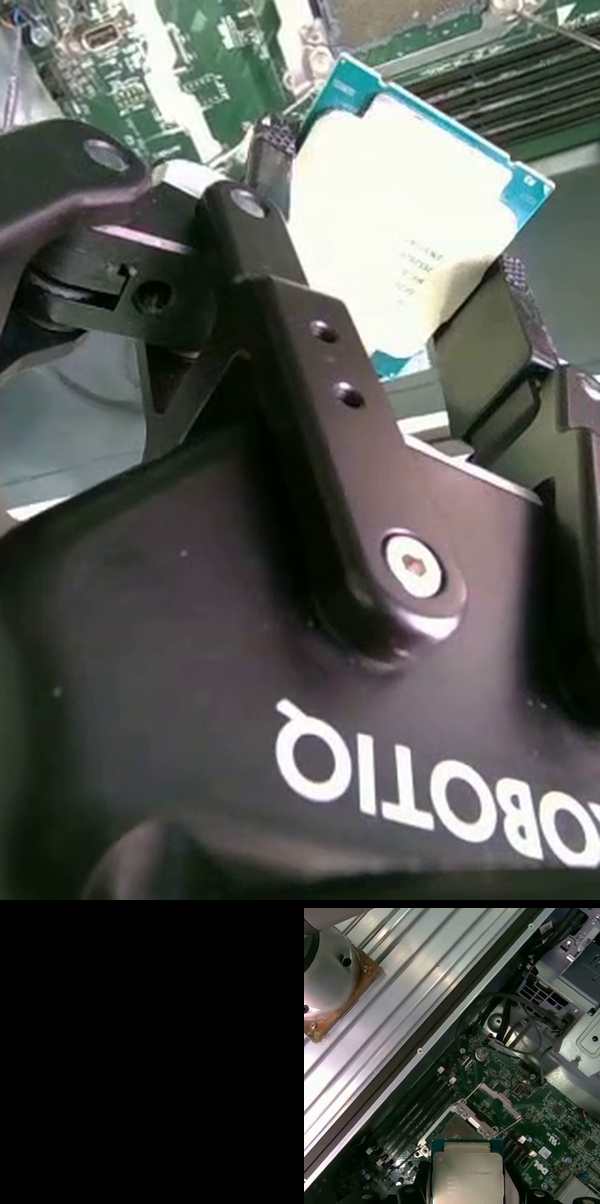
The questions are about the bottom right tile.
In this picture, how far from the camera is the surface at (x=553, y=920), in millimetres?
The surface at (x=553, y=920) sits about 256 millimetres away.
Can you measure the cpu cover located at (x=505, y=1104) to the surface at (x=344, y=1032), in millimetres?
It comes to 265 millimetres.
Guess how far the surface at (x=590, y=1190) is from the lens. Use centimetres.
Estimated at 31.1 centimetres.
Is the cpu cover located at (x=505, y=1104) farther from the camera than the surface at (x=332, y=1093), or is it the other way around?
Probably the surface at (x=332, y=1093).
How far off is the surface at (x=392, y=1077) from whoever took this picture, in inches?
Looks like 7.6 inches.
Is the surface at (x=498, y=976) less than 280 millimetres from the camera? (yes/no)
Yes
